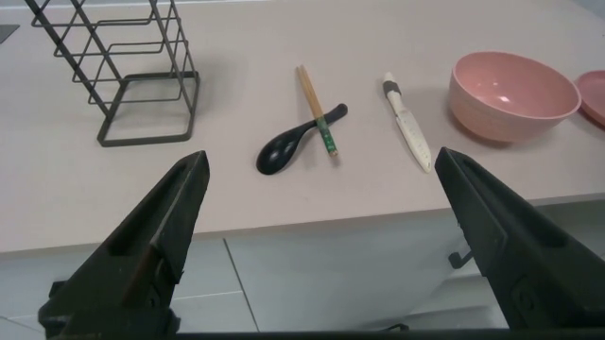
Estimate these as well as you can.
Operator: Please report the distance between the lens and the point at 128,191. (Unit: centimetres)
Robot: 35.5 cm
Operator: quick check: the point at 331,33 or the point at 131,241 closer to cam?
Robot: The point at 131,241
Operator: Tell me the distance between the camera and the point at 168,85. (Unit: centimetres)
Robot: 48.8 cm
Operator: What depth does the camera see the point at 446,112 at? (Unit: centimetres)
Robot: 46.6 cm
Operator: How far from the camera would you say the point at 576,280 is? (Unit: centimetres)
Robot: 6.8 cm
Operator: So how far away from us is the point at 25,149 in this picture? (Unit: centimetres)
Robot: 40.0 cm
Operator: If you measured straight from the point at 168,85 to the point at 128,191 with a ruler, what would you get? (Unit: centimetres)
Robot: 20.8 cm
